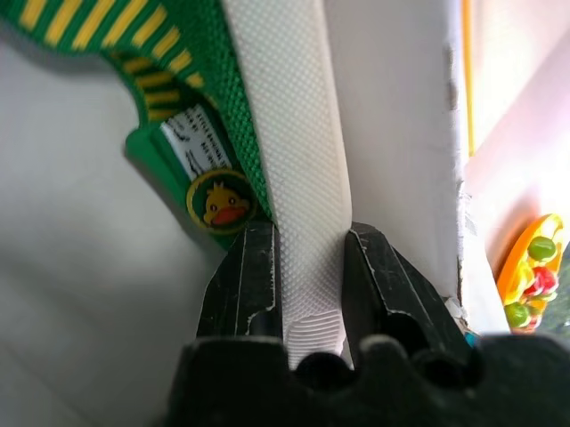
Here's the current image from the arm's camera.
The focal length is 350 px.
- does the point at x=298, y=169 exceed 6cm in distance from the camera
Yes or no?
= yes
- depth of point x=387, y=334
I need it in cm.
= 6.4
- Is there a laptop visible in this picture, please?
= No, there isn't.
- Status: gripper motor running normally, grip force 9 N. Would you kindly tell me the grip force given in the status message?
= 9 N
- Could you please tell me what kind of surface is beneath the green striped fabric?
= A plain whitish surface
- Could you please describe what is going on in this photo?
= A black two-fingered gripper is pinching a pale, textured strip of material. Beside it is green fabric with yellow stripes and a green tag showing a cartoon duck, all against a whitish surface. A pale upright panel stands to the right, and an orange item with green and red round pieces is at the far right edge.
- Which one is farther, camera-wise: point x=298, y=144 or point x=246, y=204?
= point x=246, y=204
